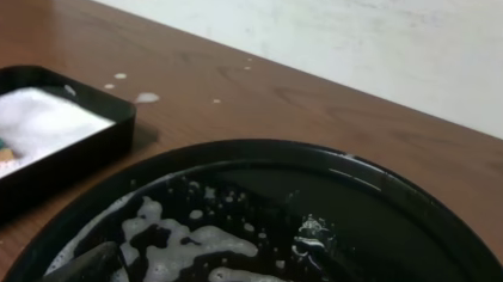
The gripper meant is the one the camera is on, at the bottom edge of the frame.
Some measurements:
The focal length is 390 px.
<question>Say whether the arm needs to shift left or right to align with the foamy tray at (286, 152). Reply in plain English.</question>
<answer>Compared with the jaws, the foamy tray at (286, 152) is off to the left.</answer>
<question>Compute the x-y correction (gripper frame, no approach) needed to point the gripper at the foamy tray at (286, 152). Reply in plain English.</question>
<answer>To center the foamy tray at (286, 152) on the tool axis, the gripper moves 0.024 metres left and 0.133 metres down.</answer>
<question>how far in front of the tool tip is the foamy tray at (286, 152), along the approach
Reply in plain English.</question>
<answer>The forward distance from the fingertips along the gripper's pointing direction to the foamy tray at (286, 152) is 0.306 metres.</answer>
